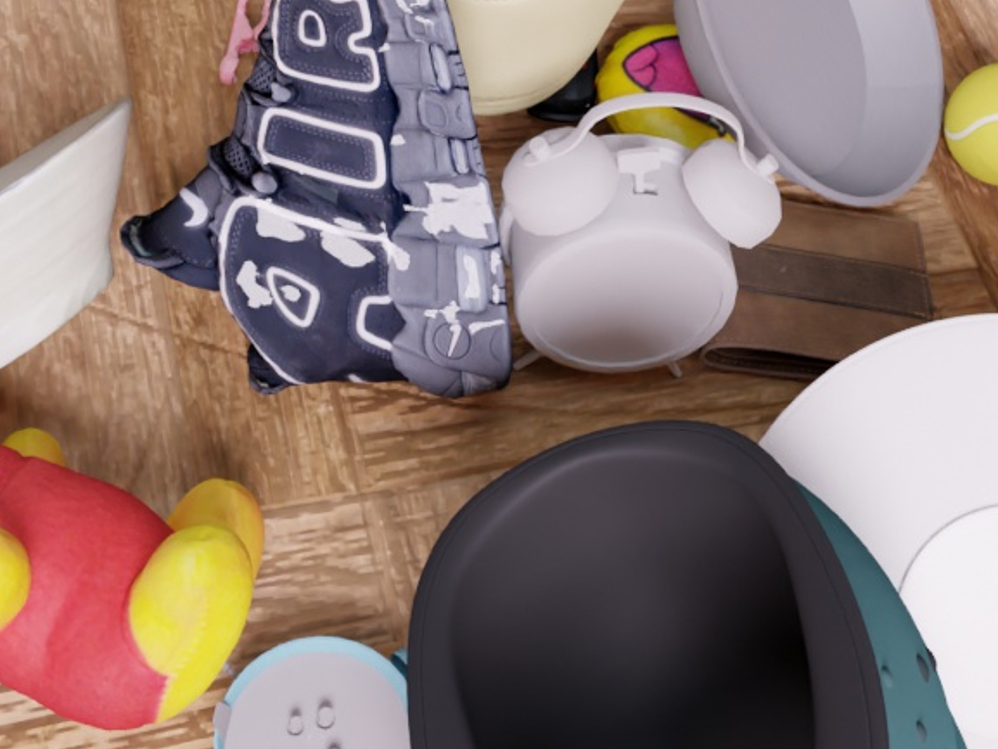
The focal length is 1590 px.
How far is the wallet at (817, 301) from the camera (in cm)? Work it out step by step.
Edges: (729, 317), (933, 316)
Real span ≈ 9.9 cm
Apparent span = √((933 - 729)² + (317 - 316)²) = 204 px
Distance from the camera = focal length × real span / apparent span = 1590 × 9.9 / 204 = 77.2 cm
